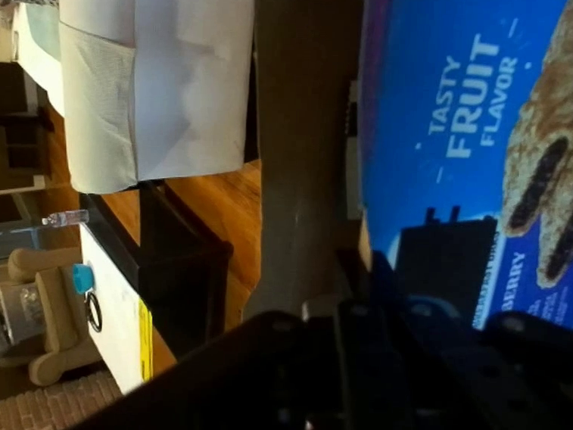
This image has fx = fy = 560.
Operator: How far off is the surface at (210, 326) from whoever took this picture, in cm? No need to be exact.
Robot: approx. 254 centimetres
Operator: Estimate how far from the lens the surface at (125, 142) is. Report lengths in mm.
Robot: approx. 1624 millimetres
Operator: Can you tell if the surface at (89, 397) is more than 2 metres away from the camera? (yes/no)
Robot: yes
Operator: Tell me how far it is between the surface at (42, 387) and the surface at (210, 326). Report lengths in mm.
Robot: approx. 2675 millimetres
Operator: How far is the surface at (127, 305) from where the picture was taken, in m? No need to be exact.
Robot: approx. 2.33 metres
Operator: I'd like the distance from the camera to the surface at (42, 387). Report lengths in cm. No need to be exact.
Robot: approx. 445 centimetres
